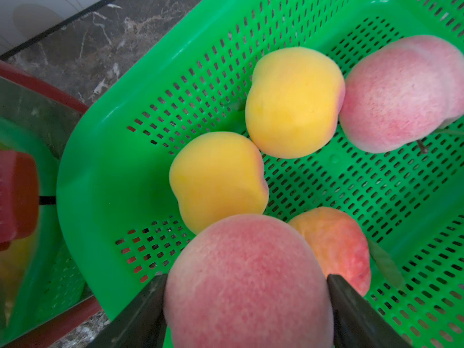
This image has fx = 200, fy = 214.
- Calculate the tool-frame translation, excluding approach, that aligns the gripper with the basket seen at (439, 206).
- Right by 18.4 centimetres and down by 2.3 centimetres.
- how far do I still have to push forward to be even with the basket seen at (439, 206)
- About 9.0 centimetres.
